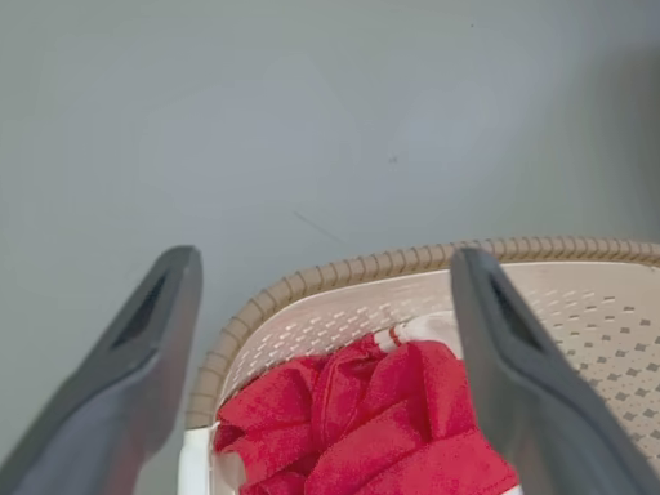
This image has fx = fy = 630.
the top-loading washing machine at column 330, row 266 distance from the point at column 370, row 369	not in the image
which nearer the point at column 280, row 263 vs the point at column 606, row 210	the point at column 280, row 263
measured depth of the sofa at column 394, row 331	not visible
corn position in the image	can't see any corn
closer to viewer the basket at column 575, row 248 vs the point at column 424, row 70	the basket at column 575, row 248
